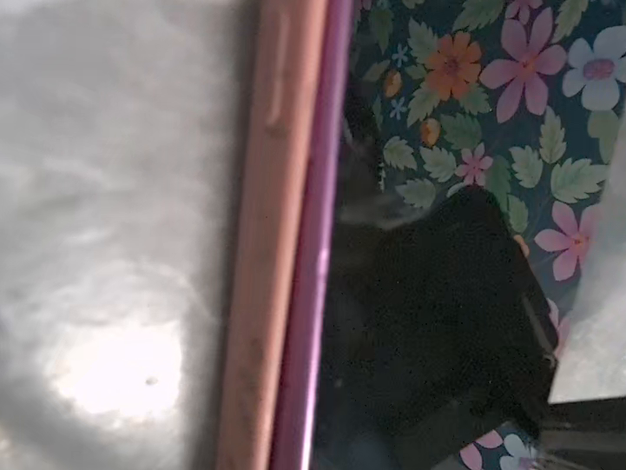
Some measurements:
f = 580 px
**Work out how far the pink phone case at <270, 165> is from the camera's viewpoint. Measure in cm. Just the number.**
7.2

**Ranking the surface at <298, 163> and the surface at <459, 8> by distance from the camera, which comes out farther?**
surface at <459, 8>

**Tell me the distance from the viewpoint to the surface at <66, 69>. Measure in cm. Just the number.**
5.7

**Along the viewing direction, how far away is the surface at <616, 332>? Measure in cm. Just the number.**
20.0

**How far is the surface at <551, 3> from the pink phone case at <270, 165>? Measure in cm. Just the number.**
5.3

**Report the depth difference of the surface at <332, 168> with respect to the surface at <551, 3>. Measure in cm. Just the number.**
-2.3

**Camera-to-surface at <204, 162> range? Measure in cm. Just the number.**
7.1

